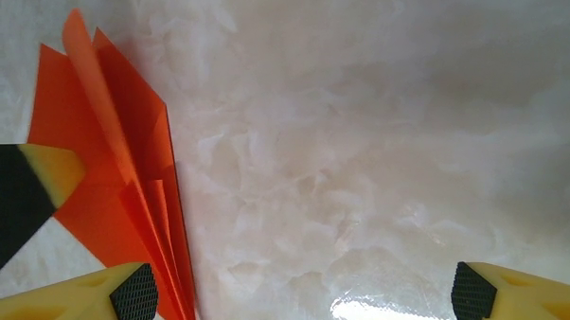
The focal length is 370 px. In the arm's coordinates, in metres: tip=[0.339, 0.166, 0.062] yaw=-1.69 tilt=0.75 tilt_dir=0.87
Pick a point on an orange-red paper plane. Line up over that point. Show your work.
Orange-red paper plane: at (97, 110)
Where the gripper would land: (392, 229)
Error right in the image ≈ -0.172 m
Error up in the image ≈ 0.045 m
Image right, in the arm's axes = (cos(yaw), sin(yaw)) = (cos(-1.69), sin(-1.69)) = (-0.119, -0.993)
Image up, in the arm's axes = (-sin(yaw), cos(yaw)) = (0.993, -0.119)
Move = error right * image right + error up * image up = -0.172 * (-0.119, -0.993) + 0.045 * (0.993, -0.119) = (0.065, 0.165) m
New position = tip + move = (0.339, 0.166) + (0.065, 0.165) = (0.404, 0.331) m
Distance to move = sqrt(0.065^2 + 0.165^2) = 0.177 m
Lined up before the move (within 0.02 m)? 0.177 >= 0.02, so no
